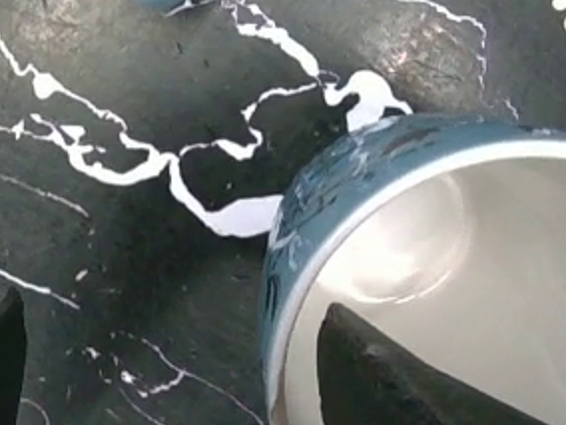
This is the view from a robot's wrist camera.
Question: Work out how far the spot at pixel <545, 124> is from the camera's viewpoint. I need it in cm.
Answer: Depth: 23.3 cm.

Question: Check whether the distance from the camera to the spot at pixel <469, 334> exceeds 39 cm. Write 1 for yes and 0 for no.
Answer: 0

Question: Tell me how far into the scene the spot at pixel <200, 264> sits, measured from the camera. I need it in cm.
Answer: Close to 23.4 cm.

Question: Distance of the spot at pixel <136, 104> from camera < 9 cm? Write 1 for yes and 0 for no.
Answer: 0

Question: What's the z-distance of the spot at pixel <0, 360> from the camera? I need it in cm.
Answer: 12.0 cm, roughly.

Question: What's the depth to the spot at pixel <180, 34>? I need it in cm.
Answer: It's roughly 21.7 cm from the lens.

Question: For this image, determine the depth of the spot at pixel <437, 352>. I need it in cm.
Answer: About 21.6 cm.

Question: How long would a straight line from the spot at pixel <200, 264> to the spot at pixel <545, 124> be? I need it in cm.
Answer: About 10.7 cm apart.

